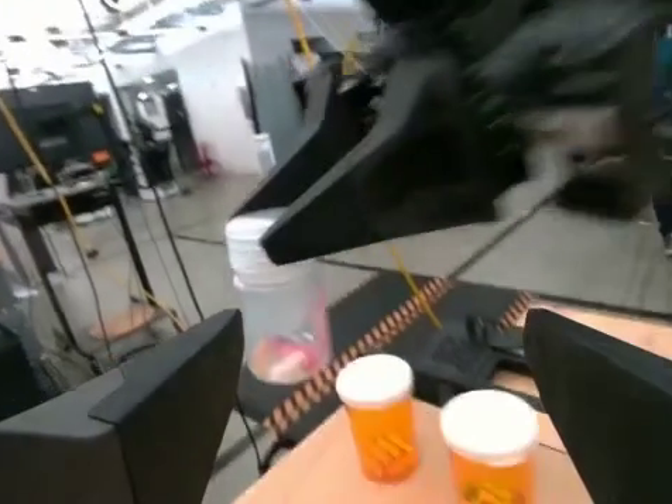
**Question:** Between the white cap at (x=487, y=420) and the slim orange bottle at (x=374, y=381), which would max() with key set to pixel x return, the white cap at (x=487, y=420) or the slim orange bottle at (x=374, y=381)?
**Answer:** the white cap

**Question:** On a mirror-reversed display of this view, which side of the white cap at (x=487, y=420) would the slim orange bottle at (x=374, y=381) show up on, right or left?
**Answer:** right

